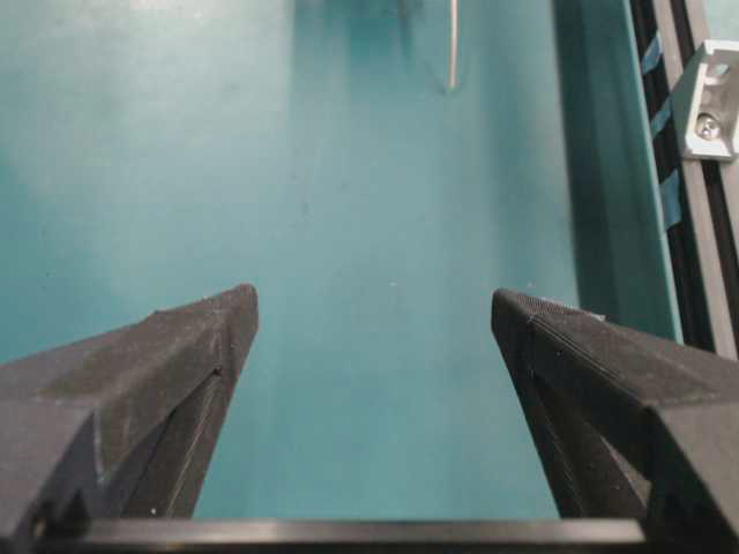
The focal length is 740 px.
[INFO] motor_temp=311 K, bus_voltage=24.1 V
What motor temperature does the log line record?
The log line records a motor temperature of 311 K.

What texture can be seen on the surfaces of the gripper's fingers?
They have fine, closely spaced ridges or lines running along them.

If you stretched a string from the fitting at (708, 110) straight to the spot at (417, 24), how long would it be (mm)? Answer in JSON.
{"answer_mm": 126}

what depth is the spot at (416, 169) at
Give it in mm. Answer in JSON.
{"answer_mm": 285}

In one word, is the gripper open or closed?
Open

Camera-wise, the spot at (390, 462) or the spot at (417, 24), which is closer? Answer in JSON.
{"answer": "spot at (390, 462)"}

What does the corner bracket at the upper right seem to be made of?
It seems to be made of silvery metal.

